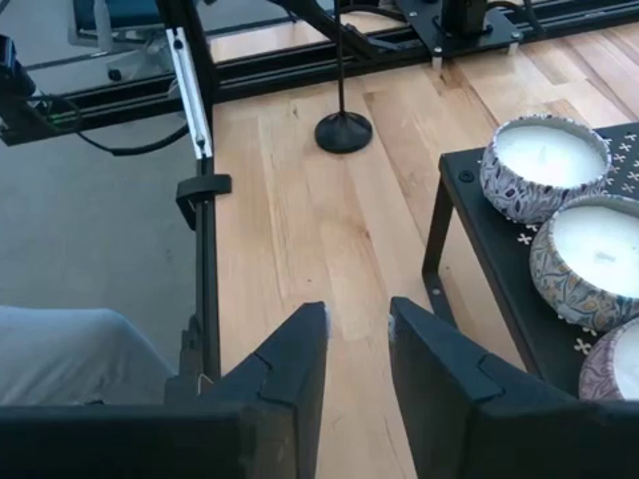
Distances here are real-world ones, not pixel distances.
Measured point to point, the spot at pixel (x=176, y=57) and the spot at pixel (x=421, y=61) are 0.323 metres apart.
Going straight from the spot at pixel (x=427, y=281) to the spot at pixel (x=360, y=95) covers 0.298 metres.
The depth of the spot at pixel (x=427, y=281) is 0.378 metres.
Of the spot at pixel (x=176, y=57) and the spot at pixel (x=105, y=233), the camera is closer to the spot at pixel (x=176, y=57).
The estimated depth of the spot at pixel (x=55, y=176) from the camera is 1.675 metres.
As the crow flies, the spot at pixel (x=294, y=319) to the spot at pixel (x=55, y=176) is 1.905 metres.
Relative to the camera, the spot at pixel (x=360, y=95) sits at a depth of 0.568 metres.
